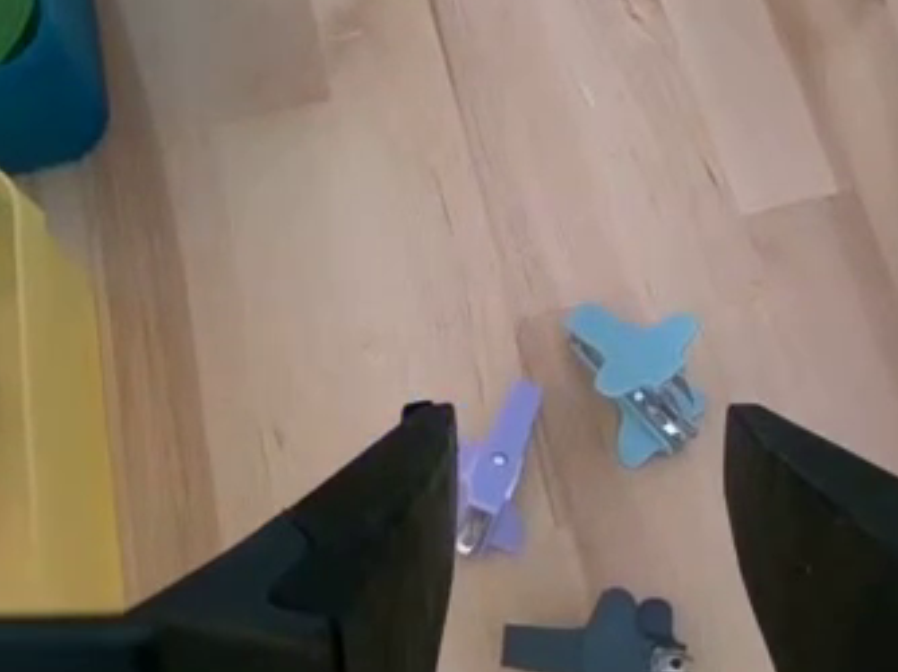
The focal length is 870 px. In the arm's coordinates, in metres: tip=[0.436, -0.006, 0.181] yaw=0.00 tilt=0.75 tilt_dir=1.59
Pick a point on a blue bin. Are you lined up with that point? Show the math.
Blue bin: at (12, 116)
Going straight down, the gripper lands at: (561, 586)
Error right in the picture ≈ -0.179 m
Error up in the picture ≈ 0.141 m
Picture right, in the arm's axes = (cos(yaw), sin(yaw)) = (cos(0.00), sin(0.00)) = (1.000, 0.000)
Picture up, in the arm's axes = (-sin(yaw), cos(yaw)) = (0.000, 1.000)
Move = error right × picture right + error up × picture up = -0.179 × (1.000, 0.000) + 0.141 × (0.000, 1.000) = (-0.179, 0.141) m
Target = tip + move = (0.436, -0.006) + (-0.179, 0.141) = (0.257, 0.135) m
Length of the move = √((-0.179)² + 0.141²) = 0.228 m
Lined up (within 0.02 m)? 0.228 ≥ 0.02, so no
